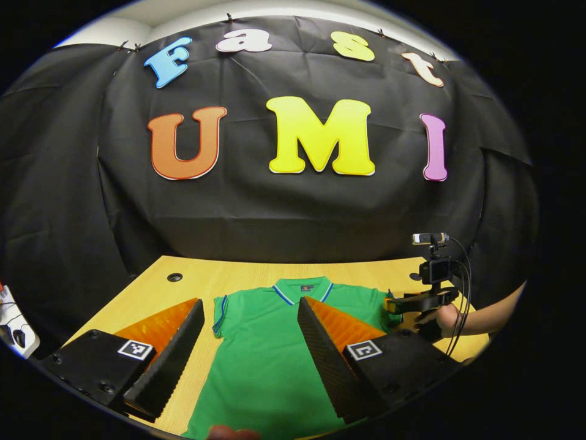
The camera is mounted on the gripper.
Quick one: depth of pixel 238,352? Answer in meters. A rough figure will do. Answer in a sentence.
Pixel 238,352 is at a depth of 0.28 m.

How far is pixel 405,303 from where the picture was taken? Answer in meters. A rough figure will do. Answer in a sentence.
The z-distance from the camera to pixel 405,303 is 0.30 m.

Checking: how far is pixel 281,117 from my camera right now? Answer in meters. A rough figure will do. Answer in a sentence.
Pixel 281,117 is at a depth of 0.54 m.

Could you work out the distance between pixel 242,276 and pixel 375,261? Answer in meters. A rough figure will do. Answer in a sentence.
The Euclidean distance from pixel 242,276 to pixel 375,261 measures 0.48 m.

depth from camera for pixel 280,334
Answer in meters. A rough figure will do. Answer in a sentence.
In this image, the depth of pixel 280,334 is roughly 0.34 m.

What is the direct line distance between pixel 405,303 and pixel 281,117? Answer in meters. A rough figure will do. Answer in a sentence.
The actual distance between pixel 405,303 and pixel 281,117 is close to 0.64 m.

